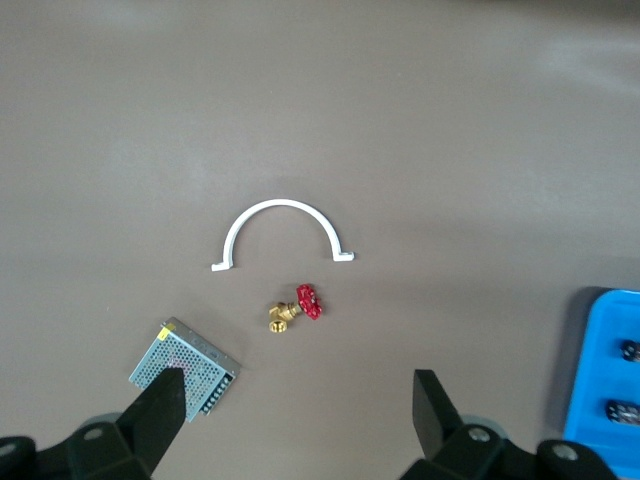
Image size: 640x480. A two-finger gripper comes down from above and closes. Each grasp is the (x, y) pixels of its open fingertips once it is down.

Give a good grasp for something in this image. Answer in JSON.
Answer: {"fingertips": [[276, 192], [278, 212]]}

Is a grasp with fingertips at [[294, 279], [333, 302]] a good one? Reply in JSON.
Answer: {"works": false, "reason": "slips"}

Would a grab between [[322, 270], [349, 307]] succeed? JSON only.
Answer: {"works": false, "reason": "misses"}

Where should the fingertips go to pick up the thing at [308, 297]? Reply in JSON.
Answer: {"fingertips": [[297, 305], [322, 292]]}

